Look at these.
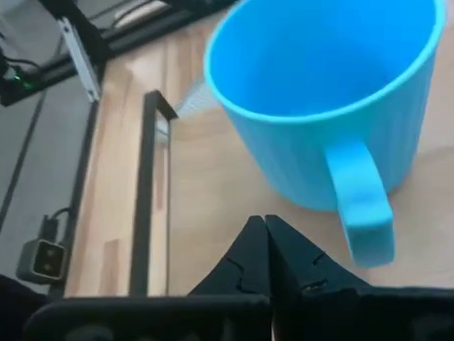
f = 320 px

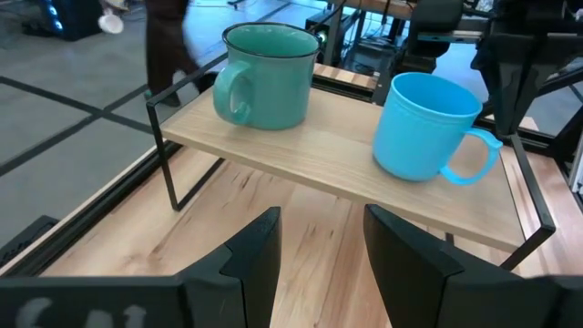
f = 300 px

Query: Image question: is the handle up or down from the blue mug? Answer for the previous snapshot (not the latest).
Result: Down.
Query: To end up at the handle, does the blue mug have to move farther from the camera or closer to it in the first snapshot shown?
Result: Closer.
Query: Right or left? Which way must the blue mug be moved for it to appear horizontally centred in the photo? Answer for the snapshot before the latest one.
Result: Left.
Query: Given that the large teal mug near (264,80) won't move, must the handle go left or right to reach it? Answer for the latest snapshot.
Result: Left.
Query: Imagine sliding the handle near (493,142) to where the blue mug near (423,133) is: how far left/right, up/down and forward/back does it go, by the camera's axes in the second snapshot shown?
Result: 57 mm to the left, 10 mm up, 14 mm forward.
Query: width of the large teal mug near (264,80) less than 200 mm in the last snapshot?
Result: Yes.
